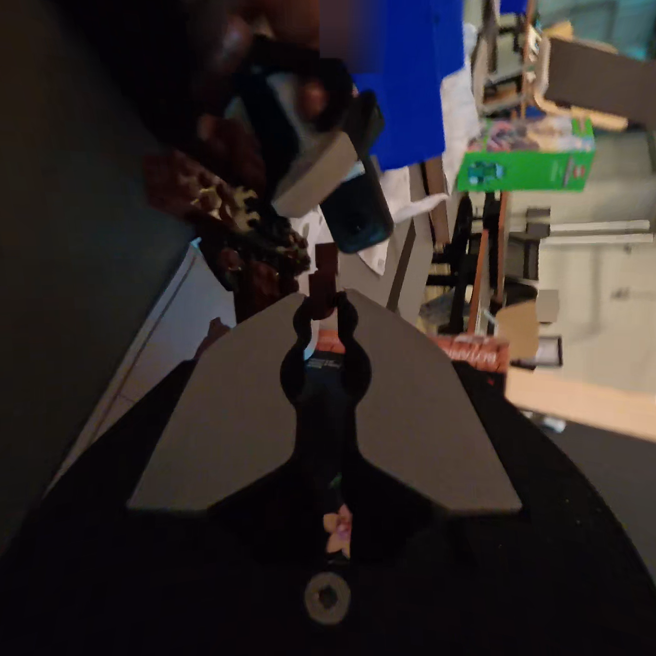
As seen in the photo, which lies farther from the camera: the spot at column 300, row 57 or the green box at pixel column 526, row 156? It's the green box at pixel column 526, row 156.
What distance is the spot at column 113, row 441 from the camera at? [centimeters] I'd say 7.5 cm.
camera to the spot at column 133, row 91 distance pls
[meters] That's 0.204 m.
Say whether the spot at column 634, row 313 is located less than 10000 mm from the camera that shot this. Yes
